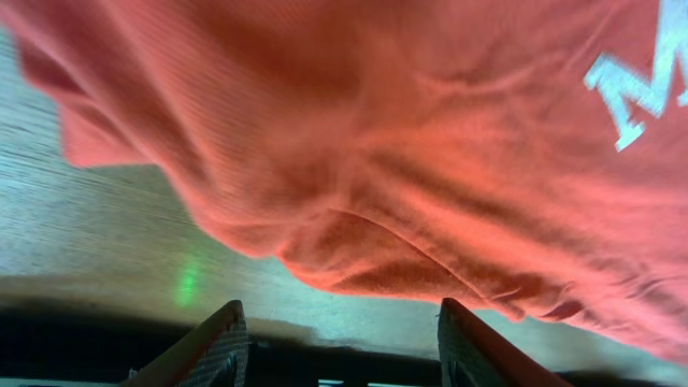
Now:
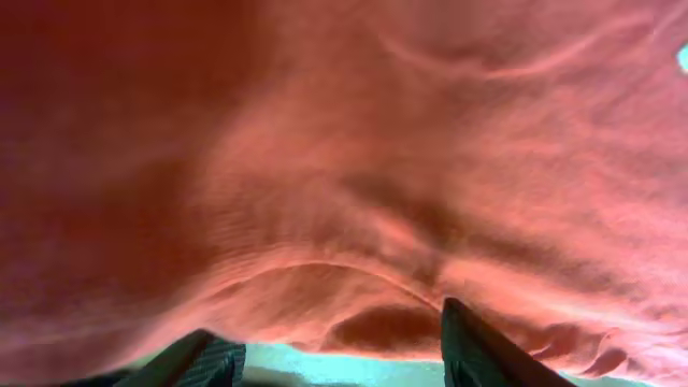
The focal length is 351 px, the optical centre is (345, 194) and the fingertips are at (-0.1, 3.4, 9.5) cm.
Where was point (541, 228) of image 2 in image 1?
[507, 192]
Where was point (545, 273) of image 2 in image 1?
[513, 229]
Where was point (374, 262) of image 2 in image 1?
[391, 220]
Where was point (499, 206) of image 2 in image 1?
[476, 177]
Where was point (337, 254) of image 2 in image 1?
[365, 209]
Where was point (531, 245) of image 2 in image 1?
[501, 205]
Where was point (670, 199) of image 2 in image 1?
[595, 172]
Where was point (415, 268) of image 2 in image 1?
[419, 225]
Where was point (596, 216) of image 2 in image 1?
[545, 184]
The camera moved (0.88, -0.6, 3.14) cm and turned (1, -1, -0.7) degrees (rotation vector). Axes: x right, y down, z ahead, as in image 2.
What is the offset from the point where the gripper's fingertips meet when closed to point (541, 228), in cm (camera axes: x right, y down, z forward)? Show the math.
Same point in image 1: (507, 192)
Lens distortion: small
Without the rotation = (507, 192) rotated by (-1, 1, 0.7) degrees = (514, 200)
Parallax in y = 200 - 228 = -28 px
Pixels from centre = 200 - 194 = 6 px
Depth = (focal length * move down - pixels from centre * move ahead) / parallax = (351 * (-0.6) - 6 * 3.14) / (-28) = (-210.6 - 18.84) / (-28) = -229.44 / (-28) = 8.2 cm
Right of the camera = (x - centre x) * depth / focal length = (541 - 345) * 8.2 / 351 = 4.6 cm
Down from the camera = (y - centre y) * depth / focal length = (228 - 194) * 8.2 / 351 = 0.8 cm
From the fingertips = (right, down, depth) - fingertips = (4.6, 0.8, 8.2) - (-0.1, 3.4, 9.5) = (4.7, -2.6, -1.3) cm
Between the fingers? no
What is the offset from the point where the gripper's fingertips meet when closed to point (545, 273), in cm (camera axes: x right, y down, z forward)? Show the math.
Same point in image 1: (513, 229)
Lens distortion: small
Without the rotation = (513, 229) rotated by (-1, 1, 0.7) degrees = (520, 238)
Parallax in y = 238 - 273 = -35 px
Pixels from centre = 238 - 194 = 44 px
Depth = (focal length * move down - pixels from centre * move ahead) / parallax = (351 * (-0.6) - 44 * 3.14) / (-35) = (-210.6 - 138.16) / (-35) = -348.76 / (-35) = 10.0 cm
Right of the camera = (x - centre x) * depth / focal length = (545 - 345) * 10.0 / 351 = 5.7 cm
Down from the camera = (y - centre y) * depth / focal length = (273 - 194) * 10.0 / 351 = 2.3 cm
From the fingertips = (right, down, depth) - fingertips = (5.7, 2.3, 10.0) - (-0.1, 3.4, 9.5) = (5.8, -1.1, 0.5) cm
Between the fingers? no
